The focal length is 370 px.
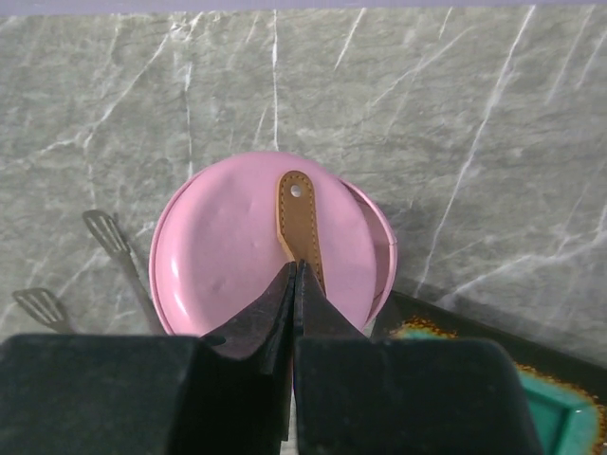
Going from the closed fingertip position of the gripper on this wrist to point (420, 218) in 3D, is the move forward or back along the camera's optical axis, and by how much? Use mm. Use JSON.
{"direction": "forward", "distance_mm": 191}

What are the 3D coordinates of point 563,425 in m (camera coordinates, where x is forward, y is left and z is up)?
(0.292, -0.201, -0.158)

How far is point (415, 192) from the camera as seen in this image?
1.123 feet

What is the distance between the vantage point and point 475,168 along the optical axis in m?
0.331

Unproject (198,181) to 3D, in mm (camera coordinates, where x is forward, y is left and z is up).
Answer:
(157, 47, 19)

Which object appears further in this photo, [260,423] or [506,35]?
[506,35]

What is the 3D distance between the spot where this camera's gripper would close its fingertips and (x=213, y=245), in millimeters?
36

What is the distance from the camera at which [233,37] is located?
1.293ft

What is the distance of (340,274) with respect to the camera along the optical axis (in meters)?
0.163

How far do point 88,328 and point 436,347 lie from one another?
478 mm

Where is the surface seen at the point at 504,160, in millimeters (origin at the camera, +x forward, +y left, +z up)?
(326, -170, 57)

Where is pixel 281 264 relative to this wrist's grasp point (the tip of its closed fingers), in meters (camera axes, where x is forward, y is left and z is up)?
(0.012, 0.007, 0.002)

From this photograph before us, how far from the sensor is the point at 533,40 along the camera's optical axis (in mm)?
325

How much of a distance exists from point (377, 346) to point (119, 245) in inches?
17.27

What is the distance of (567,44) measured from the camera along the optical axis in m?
0.318

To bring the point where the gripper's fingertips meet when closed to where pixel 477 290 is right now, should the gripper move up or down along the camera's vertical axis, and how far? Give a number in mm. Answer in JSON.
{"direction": "down", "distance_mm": 38}

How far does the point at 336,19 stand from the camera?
1.209 feet

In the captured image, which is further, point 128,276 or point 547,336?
point 128,276

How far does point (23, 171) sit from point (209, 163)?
0.253m

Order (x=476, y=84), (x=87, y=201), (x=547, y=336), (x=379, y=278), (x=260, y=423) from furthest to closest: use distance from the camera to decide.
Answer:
(x=87, y=201) → (x=476, y=84) → (x=547, y=336) → (x=379, y=278) → (x=260, y=423)

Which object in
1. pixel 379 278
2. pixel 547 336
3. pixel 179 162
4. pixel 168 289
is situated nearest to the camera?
pixel 168 289

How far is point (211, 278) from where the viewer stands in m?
0.150

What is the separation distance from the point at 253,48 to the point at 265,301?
355 mm

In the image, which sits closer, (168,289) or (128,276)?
(168,289)

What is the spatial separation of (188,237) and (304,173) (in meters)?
0.055

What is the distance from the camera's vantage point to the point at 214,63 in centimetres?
39.8

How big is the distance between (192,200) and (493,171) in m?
0.276
